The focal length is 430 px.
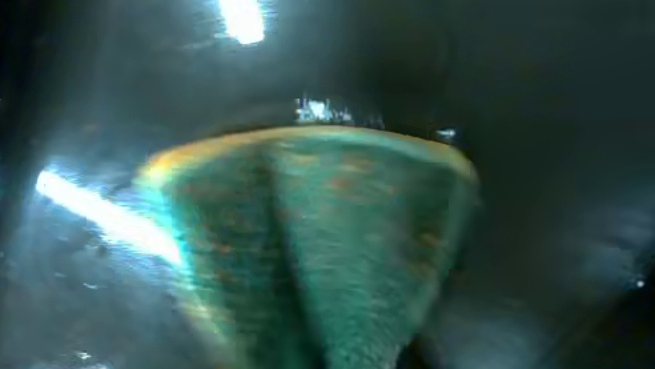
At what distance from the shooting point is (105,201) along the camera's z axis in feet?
0.35

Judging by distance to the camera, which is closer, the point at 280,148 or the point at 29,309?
the point at 280,148

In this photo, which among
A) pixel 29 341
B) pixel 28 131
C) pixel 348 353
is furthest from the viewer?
pixel 29 341

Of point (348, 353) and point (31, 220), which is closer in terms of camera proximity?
point (348, 353)

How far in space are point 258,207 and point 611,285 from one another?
85mm

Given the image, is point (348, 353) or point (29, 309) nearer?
point (348, 353)

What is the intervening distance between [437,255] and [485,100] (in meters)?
0.03

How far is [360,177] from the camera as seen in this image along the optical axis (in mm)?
85

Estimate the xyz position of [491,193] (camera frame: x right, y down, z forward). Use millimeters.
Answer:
(37, 2, 97)

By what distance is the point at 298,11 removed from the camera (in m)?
0.09

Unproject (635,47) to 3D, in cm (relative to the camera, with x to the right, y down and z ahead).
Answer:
(6.1, -2.7, 8.6)

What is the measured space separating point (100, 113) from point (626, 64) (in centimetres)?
11.4

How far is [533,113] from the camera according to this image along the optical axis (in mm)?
92

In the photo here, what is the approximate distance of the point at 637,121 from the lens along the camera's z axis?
91mm

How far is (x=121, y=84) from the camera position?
9.7 centimetres

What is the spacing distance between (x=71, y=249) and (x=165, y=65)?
0.06 metres

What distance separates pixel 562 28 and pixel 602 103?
0.02 m

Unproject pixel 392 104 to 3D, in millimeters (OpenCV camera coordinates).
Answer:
(13, -17, 90)

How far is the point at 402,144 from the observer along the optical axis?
86 mm

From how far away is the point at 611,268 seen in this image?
101 mm

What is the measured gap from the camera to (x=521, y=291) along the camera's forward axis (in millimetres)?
104

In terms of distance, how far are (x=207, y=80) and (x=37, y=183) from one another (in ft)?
0.17

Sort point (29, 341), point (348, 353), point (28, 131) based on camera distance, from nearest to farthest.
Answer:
point (348, 353) → point (28, 131) → point (29, 341)
